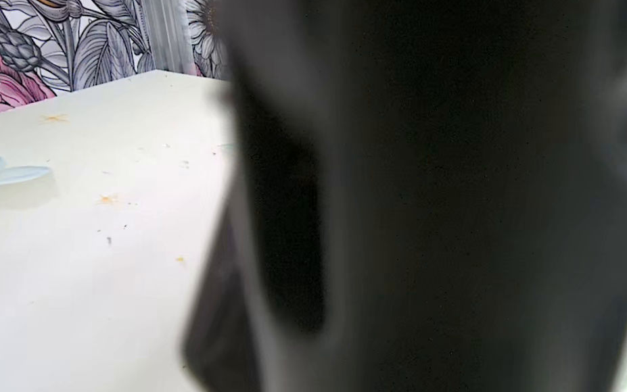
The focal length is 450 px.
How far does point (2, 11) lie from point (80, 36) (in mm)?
87

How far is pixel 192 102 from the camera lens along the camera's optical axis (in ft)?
1.905

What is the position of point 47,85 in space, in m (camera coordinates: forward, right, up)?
(0.636, -0.294, 0.113)

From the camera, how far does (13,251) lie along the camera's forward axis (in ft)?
1.049

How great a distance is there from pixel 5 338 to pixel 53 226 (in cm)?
10.6

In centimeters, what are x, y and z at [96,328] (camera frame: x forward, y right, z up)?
(25.2, -10.3, -6.3)

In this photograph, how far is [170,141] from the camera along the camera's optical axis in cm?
47.8

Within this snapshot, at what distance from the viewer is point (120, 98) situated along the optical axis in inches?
23.16

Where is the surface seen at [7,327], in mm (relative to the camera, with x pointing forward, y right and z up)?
(257, -143, -62)

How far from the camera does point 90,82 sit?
26.95 inches

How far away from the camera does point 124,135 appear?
0.491 metres

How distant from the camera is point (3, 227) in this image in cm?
34.7

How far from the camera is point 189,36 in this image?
0.762 metres

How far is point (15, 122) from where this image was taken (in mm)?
516
